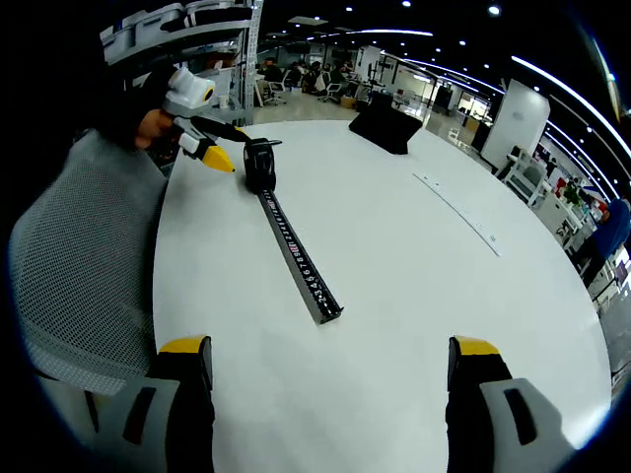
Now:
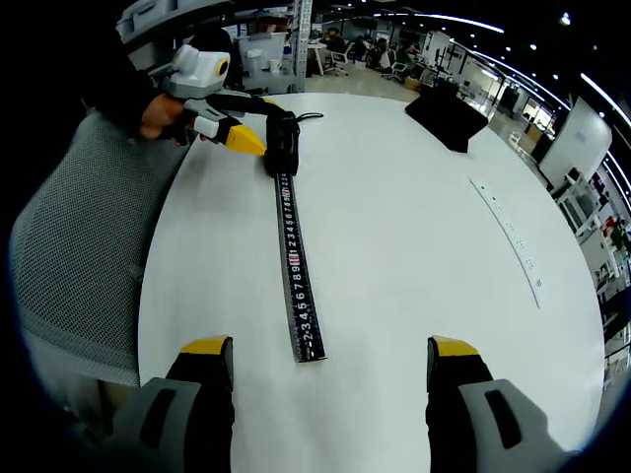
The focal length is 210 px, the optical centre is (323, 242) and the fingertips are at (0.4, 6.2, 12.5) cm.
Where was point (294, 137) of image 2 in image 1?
[271, 158]
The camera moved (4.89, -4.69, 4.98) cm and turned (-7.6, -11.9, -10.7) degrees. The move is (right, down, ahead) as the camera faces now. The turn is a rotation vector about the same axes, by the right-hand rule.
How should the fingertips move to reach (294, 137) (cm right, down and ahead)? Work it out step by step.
In image 1: (271, 158)
Lens distortion: small
With the camera's turn undone = (271, 158) rotated by (7.6, 11.9, 10.7) degrees = (333, 121)
Parallax in x = 333 - 294 = 39 px
Pixels from centre = 333 - 323 = 10 px
Depth = (focal length * move right - pixels from centre * move ahead) / parallax = (210 * 4.89 - 10 * 4.98) / 39 = (1026.9 - 49.8) / 39 = 977.1 / 39 = 25.1 cm
Right of the camera ~ -3.9 cm
Down from the camera ~ -13.9 cm
Offset = (right, down, depth) - fingertips = (-3.9, -13.9, 25.1) - (0.4, 6.2, 12.5) = (-4.3, -20.1, 12.6) cm
Between the fingers? no
